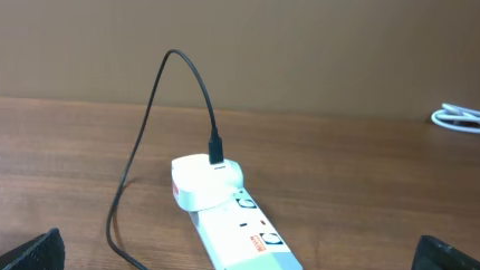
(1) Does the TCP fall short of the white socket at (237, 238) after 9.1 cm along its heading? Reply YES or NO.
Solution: YES
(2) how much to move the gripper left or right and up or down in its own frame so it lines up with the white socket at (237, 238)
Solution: 0.2 cm left, then 16.0 cm down
